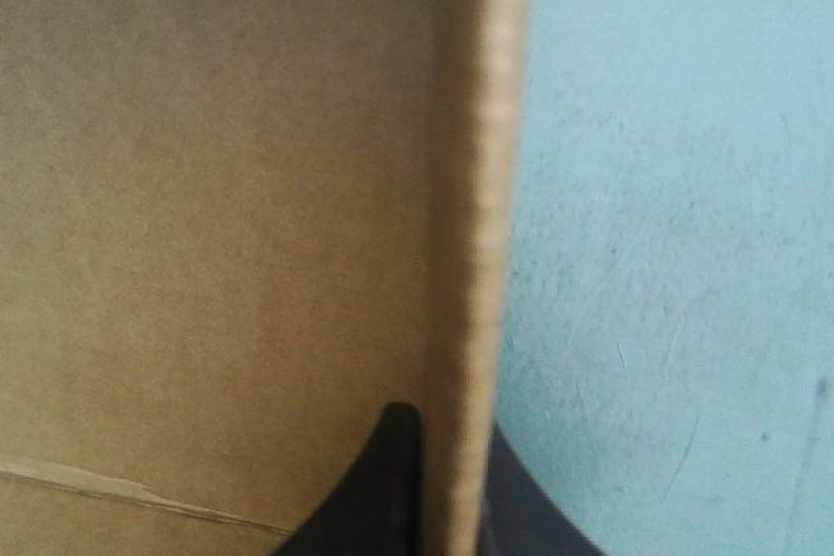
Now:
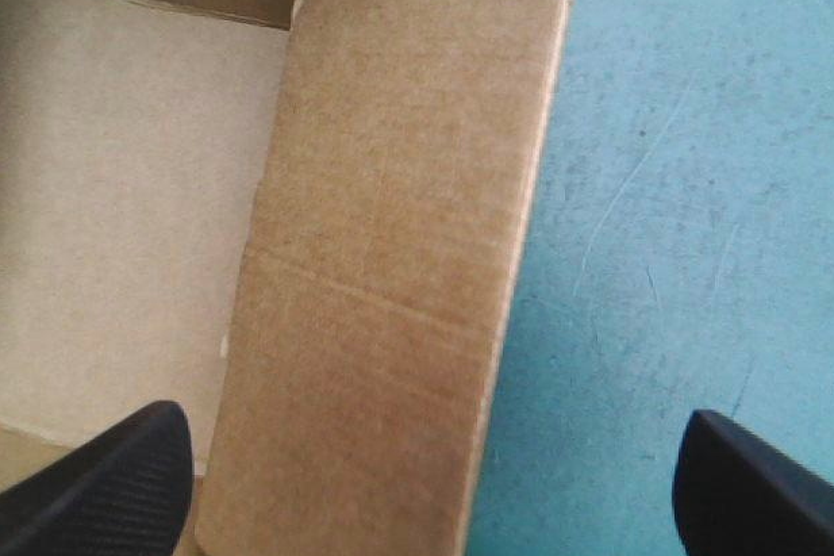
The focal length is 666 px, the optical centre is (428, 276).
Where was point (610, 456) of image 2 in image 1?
[590, 488]
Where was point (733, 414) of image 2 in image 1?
[684, 456]
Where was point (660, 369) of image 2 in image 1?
[628, 422]
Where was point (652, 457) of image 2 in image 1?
[621, 489]
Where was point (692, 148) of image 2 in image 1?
[650, 261]
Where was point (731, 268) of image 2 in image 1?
[680, 348]
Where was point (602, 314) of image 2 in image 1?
[584, 377]
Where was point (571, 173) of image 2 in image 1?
[561, 276]
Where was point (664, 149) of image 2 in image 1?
[630, 261]
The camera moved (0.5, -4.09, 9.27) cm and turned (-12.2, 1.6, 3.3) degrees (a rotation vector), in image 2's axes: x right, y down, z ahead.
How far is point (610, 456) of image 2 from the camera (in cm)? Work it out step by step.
In image 1: (590, 488)
Lens distortion: small
Without the rotation = (590, 488) rotated by (12.2, -1.6, -3.3) degrees = (571, 330)
Disparity in y = 330 - 456 = -126 px
Pixels from centre = 330 - 276 = 54 px
Depth = (focal length × move down - pixels from centre × move ahead) / disparity = (666 × (-4.09) - 54 × 9.27) / (-126) = (-2723.94 - 500.58) / (-126) = -3224.52 / (-126) = 25.6 cm
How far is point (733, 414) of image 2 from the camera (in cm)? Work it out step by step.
In image 1: (684, 456)
Lens distortion: small
Without the rotation = (684, 456) rotated by (12.2, -1.6, -3.3) degrees = (661, 295)
Disparity in y = 295 - 414 = -119 px
Pixels from centre = 295 - 276 = 19 px
Depth = (focal length × move down - pixels from centre × move ahead) / disparity = (666 × (-4.09) - 19 × 9.27) / (-119) = (-2723.94 - 176.13) / (-119) = -2900.07 / (-119) = 24.4 cm
